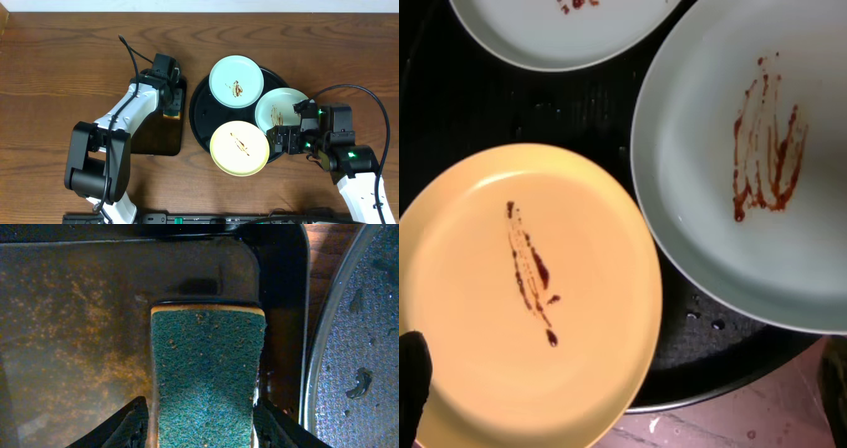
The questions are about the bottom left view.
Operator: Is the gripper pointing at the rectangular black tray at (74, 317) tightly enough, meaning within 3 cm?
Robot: no
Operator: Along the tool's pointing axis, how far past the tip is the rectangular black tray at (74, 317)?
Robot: 3.4 cm
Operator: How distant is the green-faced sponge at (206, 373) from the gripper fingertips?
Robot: 1.9 cm
